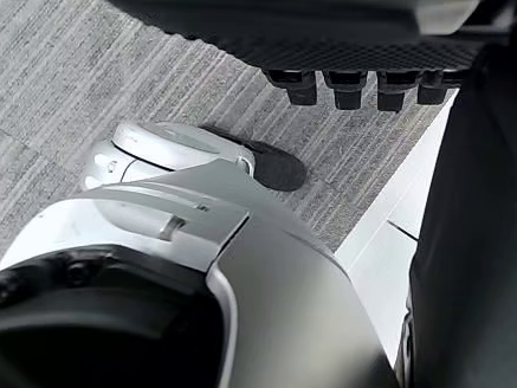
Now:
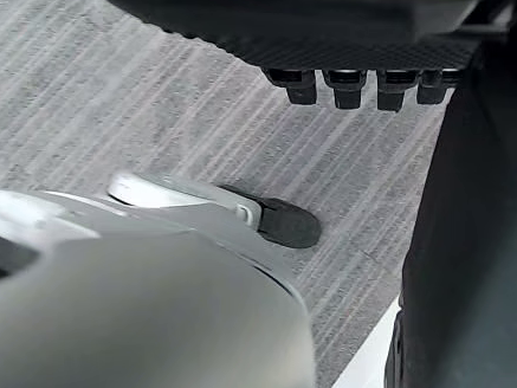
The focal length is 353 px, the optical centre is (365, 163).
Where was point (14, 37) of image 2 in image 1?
out of view
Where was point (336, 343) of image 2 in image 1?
hidden
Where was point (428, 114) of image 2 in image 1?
hidden
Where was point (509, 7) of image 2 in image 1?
on the gripper
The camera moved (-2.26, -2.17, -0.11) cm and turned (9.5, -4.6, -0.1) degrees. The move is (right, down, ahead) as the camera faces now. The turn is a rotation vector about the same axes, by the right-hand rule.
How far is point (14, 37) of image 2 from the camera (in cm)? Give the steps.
Same point in image 1: out of view, so can't triangulate
Depth ≈ 53.6 cm
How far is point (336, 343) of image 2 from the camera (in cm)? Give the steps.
Same point in image 1: hidden, so can't triangulate
Depth ≈ 62.5 cm
